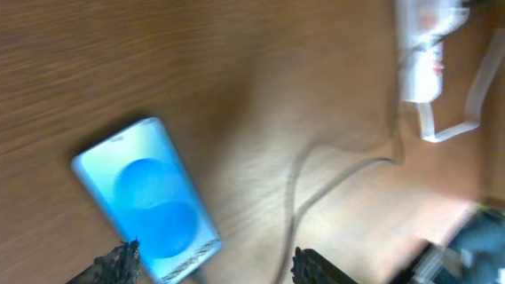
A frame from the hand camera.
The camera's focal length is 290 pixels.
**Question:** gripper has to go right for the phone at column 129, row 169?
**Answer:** no

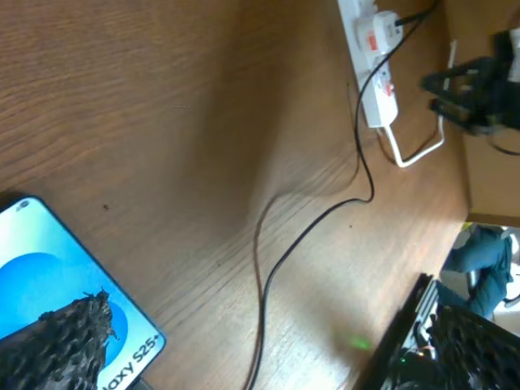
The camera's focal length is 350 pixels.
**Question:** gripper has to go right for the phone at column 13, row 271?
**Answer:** no

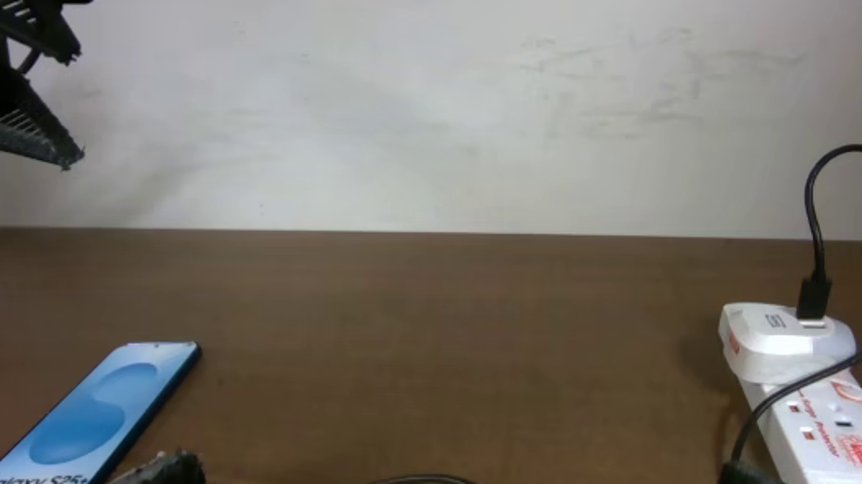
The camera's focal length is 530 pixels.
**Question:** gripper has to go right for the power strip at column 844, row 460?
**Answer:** yes

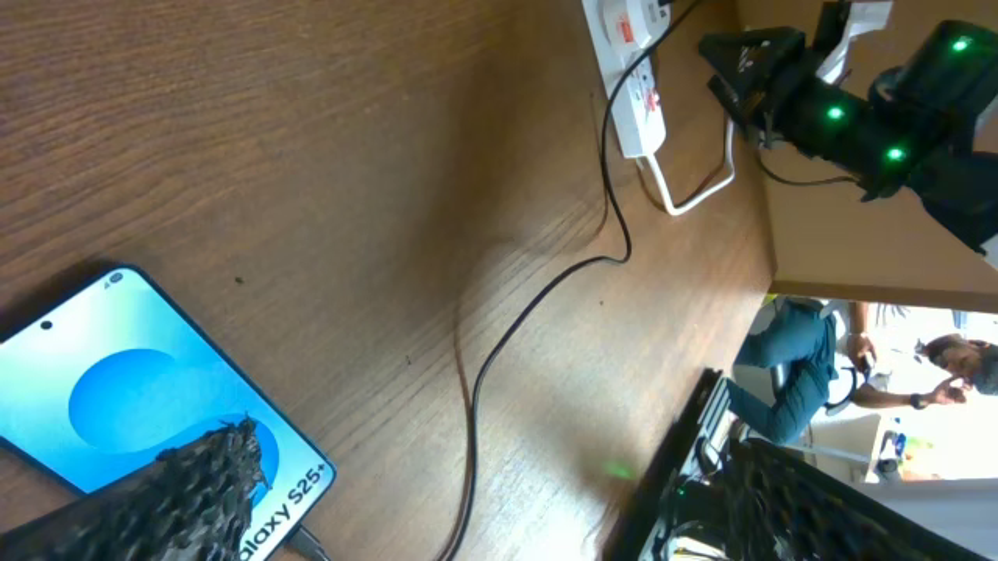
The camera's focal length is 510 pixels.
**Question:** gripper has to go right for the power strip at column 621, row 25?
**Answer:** yes

